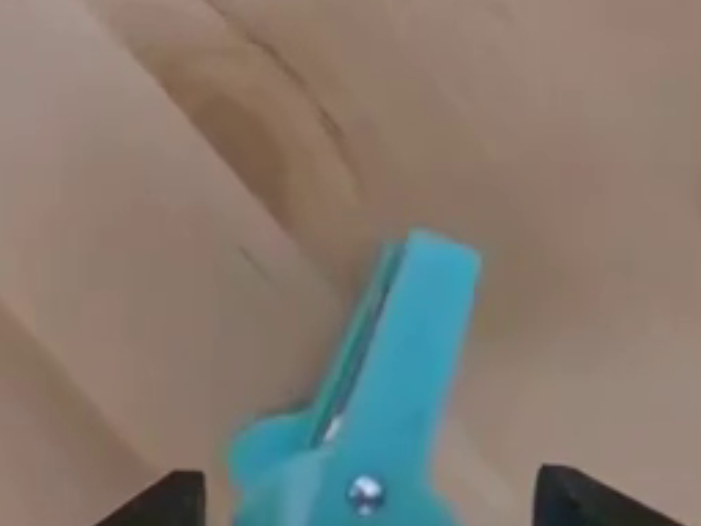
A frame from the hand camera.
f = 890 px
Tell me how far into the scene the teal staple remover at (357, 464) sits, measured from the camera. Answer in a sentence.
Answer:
Seen from the camera, the teal staple remover at (357, 464) lies at a depth of 10.6 cm.
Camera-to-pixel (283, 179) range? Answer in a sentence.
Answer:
From where the picture was taken, pixel (283, 179) is about 13.1 cm away.
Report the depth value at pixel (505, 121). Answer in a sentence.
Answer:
The camera sees pixel (505, 121) at a depth of 12.9 cm.
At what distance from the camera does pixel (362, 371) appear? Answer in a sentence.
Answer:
Measured from the camera, pixel (362, 371) is 10.9 cm away.
